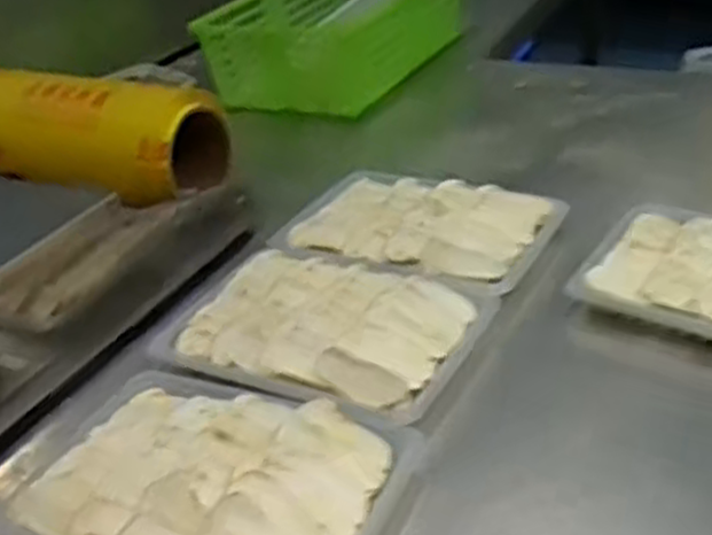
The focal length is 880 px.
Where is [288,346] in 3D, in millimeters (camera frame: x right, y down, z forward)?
(-45, 52, 588)

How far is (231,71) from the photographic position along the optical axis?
3.493 ft

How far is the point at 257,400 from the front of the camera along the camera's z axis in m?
0.542

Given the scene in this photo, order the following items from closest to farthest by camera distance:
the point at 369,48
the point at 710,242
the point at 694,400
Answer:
1. the point at 694,400
2. the point at 710,242
3. the point at 369,48

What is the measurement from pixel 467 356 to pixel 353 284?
0.111 meters

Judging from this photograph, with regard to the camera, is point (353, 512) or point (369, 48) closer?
point (353, 512)

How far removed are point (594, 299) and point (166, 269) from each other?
33.2 cm

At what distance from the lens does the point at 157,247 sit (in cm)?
70.2

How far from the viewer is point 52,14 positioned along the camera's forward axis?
1091 mm

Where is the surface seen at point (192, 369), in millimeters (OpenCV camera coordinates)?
(-111, 69, 607)

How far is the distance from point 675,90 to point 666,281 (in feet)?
1.523

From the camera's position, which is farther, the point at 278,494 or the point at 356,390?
the point at 356,390

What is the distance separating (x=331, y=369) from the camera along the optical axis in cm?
56.6

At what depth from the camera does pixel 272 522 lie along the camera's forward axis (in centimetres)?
45.7

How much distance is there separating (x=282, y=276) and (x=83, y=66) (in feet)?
2.103

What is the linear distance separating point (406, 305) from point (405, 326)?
2.1 cm

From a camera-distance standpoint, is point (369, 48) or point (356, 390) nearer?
point (356, 390)

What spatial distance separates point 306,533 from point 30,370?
28.2 centimetres

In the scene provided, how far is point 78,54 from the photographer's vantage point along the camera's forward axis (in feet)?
3.757

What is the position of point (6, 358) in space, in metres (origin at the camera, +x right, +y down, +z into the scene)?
(-0.241, 0.063, 0.624)

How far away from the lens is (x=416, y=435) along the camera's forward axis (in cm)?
50.6

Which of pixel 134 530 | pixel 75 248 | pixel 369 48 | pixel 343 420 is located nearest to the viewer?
pixel 134 530

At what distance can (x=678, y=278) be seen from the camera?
60.9cm
